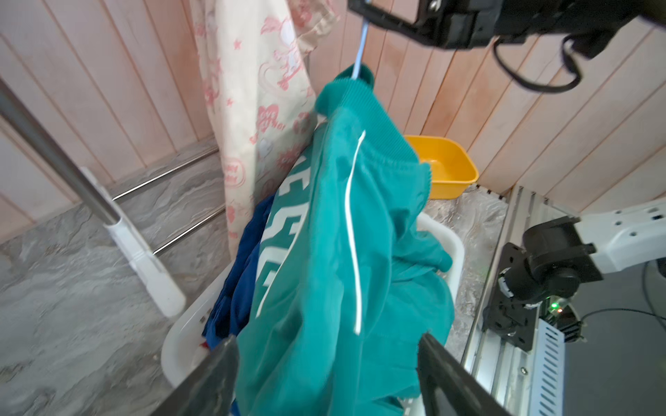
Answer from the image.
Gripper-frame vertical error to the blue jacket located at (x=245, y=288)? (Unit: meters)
Move 0.101 m down.
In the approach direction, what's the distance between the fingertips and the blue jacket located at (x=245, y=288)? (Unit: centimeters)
Approximately 13.5 cm.
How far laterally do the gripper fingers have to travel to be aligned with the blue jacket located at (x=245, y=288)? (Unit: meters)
Around 0.092 m to the left.
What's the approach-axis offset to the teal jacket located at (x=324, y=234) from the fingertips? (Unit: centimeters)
5.2 cm or so.
